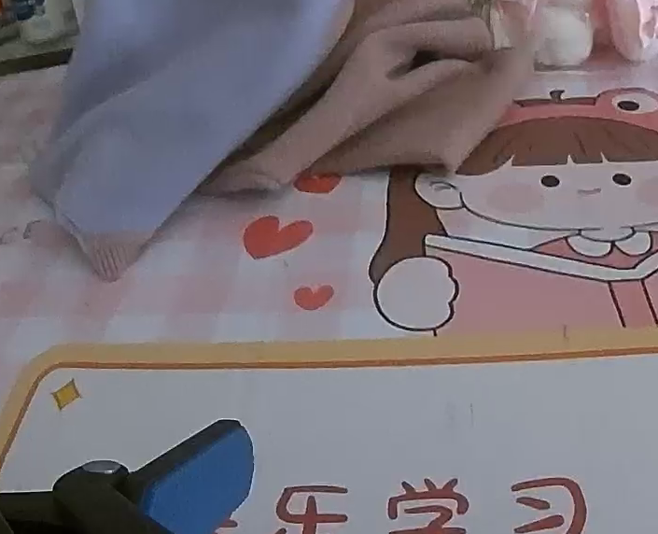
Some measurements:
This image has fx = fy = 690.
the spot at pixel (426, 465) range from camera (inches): 8.5
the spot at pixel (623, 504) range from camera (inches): 7.5
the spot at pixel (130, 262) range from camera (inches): 12.9
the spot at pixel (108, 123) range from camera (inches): 13.6
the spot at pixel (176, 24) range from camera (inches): 14.5
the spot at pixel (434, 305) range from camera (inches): 10.8
